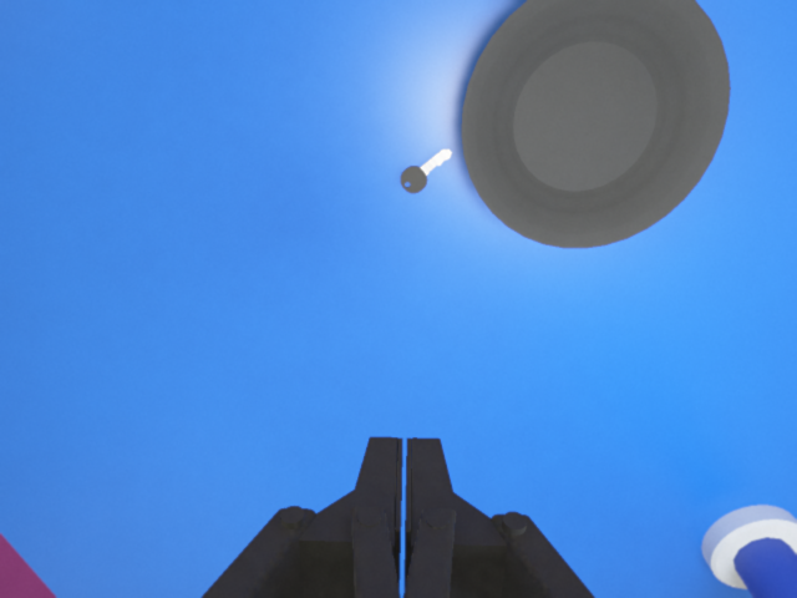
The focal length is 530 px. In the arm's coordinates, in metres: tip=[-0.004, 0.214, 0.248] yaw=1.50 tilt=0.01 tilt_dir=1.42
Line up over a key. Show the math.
Key: pixel (421, 173)
Where the gripper would land: (405, 206)
Offset right in the image ≈ 0.011 m
Offset up in the image ≈ 0.024 m
Image right, in the arm's axes = (cos(yaw), sin(yaw)) = (cos(1.50), sin(1.50)) = (0.071, 0.997)
Image up, in the arm's axes = (-sin(yaw), cos(yaw)) = (-0.997, 0.071)
Move = offset right × image right + offset up × image up = 0.011 × (0.071, 0.997) + 0.024 × (-0.997, 0.071) = (-0.023, 0.013) m
Goal = tip + move = (-0.004, 0.214) + (-0.023, 0.013) = (-0.027, 0.227) m
Length of the move = √((-0.023)² + 0.013²) = 0.026 m
Lined up to begin with (within 0.02 m)? 0.026 ≥ 0.02, so no
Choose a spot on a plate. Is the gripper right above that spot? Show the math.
Plate: pixel (594, 116)
Where the gripper would land: (405, 206)
Offset right in the image ≈ 0.125 m
Offset up in the image ≈ 0.063 m
Image right, in the arm's axes = (cos(yaw), sin(yaw)) = (cos(1.50), sin(1.50)) = (0.071, 0.997)
Image up, in the arm's axes = (-sin(yaw), cos(yaw)) = (-0.997, 0.071)
Move = offset right × image right + offset up × image up = 0.125 × (0.071, 0.997) + 0.063 × (-0.997, 0.071) = (-0.054, 0.129) m
Goal = tip + move = (-0.004, 0.214) + (-0.054, 0.129) = (-0.058, 0.343) m
Length of the move = √((-0.054)² + 0.129²) = 0.140 m
Lined up (within 0.02 m)? 0.140 ≥ 0.02, so no
